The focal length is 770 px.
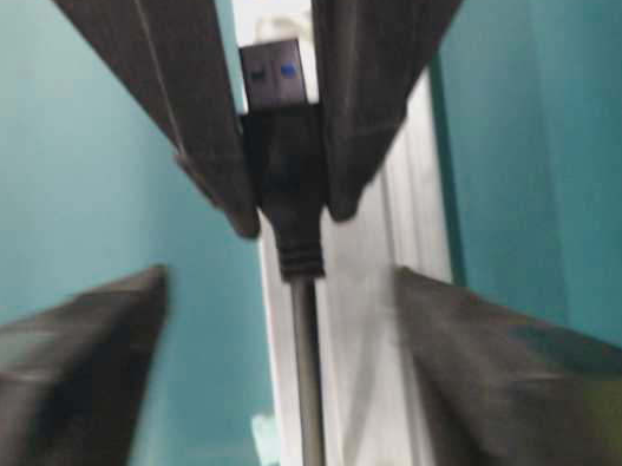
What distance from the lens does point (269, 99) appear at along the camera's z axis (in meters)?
0.149

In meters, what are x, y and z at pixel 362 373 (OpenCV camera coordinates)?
(0.017, 0.045, 0.243)

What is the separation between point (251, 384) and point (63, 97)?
124 mm

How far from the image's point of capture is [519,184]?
27.4 cm

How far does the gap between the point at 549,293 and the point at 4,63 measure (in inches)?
8.37

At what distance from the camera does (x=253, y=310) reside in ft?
0.887

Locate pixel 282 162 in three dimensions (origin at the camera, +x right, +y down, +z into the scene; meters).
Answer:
(-0.005, -0.012, 0.129)

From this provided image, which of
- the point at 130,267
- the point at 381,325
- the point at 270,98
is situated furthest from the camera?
the point at 130,267

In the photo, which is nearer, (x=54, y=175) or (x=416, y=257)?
(x=416, y=257)

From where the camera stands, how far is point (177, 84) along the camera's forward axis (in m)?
0.095

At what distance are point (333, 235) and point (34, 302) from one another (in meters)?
0.111

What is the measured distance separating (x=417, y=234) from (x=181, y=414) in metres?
0.104

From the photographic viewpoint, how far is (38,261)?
0.895ft

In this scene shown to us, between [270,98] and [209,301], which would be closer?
[270,98]

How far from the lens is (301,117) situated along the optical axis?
0.149 meters

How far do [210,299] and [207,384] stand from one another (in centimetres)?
3.0

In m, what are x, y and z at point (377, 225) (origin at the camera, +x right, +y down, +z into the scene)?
(0.021, -0.002, 0.248)

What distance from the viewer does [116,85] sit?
27.9 centimetres

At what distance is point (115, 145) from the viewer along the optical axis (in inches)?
10.91

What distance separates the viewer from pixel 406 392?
0.243m

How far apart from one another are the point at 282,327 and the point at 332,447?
0.041 metres

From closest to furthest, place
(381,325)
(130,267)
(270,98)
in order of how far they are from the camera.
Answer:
1. (270,98)
2. (381,325)
3. (130,267)
